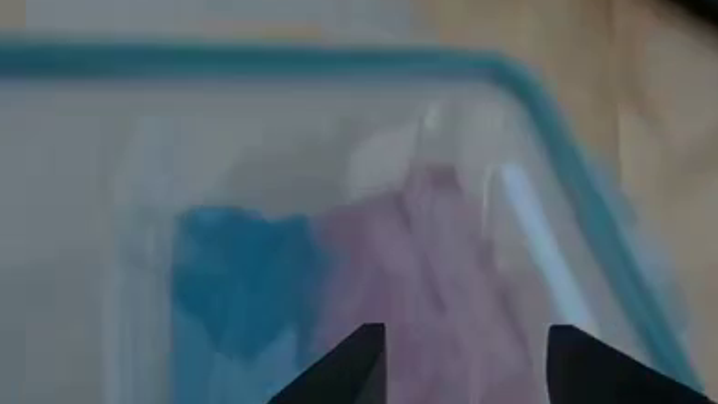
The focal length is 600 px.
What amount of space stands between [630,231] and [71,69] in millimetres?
304

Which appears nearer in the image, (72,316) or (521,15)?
(72,316)

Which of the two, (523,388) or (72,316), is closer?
(72,316)

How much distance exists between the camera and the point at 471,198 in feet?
1.024

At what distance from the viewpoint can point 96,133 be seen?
25.4 centimetres

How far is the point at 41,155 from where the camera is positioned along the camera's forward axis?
0.240 m

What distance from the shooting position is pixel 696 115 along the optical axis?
1.463 feet

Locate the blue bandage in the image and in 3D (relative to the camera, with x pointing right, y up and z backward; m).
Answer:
(242, 279), at (-0.046, -0.031, -0.242)

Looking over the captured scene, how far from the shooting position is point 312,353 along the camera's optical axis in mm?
236

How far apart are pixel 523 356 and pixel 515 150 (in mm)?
128

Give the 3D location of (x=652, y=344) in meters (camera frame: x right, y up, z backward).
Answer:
(0.159, -0.077, -0.306)

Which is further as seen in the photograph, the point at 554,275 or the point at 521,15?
the point at 521,15

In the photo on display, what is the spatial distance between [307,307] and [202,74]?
0.400ft

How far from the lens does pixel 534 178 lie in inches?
13.37

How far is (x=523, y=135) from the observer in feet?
1.165

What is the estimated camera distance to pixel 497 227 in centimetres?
30.8

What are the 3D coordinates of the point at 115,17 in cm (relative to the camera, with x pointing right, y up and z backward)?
(-11.0, 8.3, -28.9)

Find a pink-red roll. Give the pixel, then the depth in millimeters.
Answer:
(438,308), 269 millimeters

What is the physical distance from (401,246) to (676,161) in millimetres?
243
